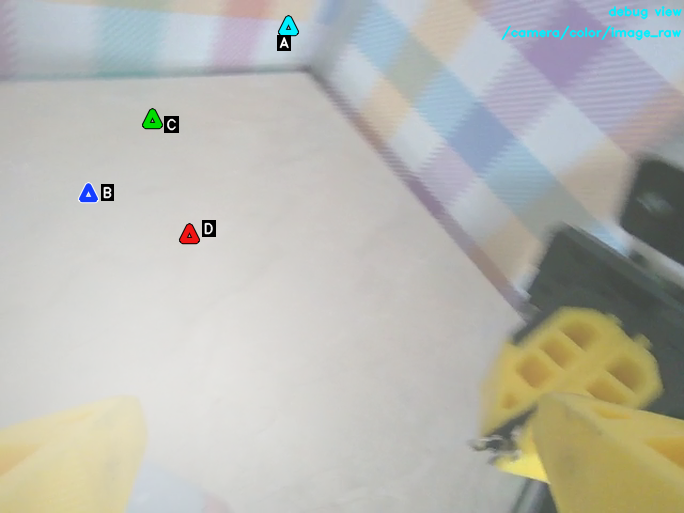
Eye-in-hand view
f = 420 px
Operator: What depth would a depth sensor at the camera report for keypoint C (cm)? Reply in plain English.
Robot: The distance between the lens and keypoint C is 54.0 centimetres.
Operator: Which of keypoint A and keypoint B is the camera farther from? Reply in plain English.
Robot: Measured from the camera, the farther of keypoint A and keypoint B is keypoint A.
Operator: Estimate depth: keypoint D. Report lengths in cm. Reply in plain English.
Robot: The depth of keypoint D is 46.6 centimetres.
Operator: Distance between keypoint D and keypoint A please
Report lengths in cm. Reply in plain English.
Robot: As the crow flies, keypoint D to keypoint A is 45.6 centimetres.
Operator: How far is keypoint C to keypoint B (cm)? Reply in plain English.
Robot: The real-world distance between keypoint C and keypoint B is approximately 15.6 centimetres.
